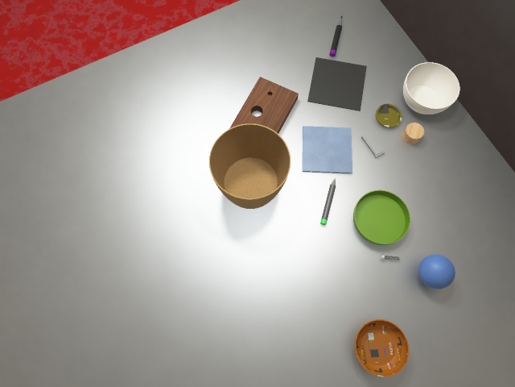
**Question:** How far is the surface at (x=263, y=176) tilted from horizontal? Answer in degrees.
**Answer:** around 0°

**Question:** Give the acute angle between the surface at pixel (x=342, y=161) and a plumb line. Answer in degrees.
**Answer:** around 90°

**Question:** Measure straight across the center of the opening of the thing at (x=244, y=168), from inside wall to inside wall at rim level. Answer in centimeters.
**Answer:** around 12.8 cm

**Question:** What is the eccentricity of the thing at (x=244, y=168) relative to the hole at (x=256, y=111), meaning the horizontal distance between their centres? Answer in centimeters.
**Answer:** around 13.9 cm

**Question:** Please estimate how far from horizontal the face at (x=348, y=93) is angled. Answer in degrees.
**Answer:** around 0°

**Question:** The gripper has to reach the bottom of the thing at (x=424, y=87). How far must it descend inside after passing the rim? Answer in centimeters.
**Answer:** around 4.9 cm

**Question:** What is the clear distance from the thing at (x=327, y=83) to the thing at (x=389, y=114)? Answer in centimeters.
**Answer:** around 2.9 cm

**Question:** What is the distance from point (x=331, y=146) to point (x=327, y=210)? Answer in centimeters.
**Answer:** around 12.8 cm

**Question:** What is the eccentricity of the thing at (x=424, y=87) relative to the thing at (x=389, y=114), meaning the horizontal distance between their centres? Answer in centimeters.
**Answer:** around 8.2 cm

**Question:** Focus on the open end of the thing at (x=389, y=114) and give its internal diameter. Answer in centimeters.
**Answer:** around 4.3 cm

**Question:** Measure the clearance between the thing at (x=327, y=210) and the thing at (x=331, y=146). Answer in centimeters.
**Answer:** around 1.1 cm

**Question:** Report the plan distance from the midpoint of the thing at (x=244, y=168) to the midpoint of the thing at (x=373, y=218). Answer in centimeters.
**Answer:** around 24.0 cm

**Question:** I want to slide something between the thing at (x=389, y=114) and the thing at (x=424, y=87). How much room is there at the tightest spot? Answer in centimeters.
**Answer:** around 1.7 cm

